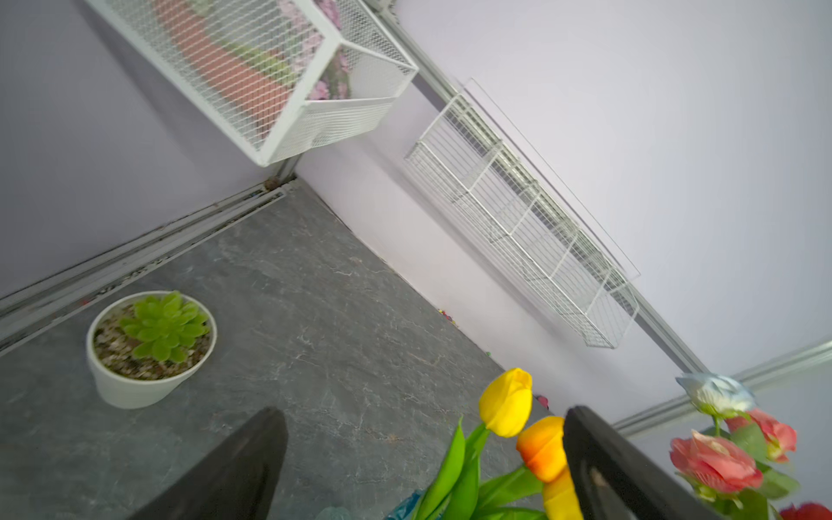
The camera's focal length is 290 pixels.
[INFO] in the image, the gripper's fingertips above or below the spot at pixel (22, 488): above
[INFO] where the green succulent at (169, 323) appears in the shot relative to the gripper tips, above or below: above
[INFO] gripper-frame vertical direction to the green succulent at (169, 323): down
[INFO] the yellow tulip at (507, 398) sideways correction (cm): right 6
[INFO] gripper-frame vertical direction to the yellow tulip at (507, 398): down
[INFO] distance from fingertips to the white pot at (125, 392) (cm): 32
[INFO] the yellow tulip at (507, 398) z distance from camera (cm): 20
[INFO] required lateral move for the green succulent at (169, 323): left
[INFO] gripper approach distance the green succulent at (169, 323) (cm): 15
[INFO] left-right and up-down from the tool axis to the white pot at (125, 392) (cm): left 26, down 13
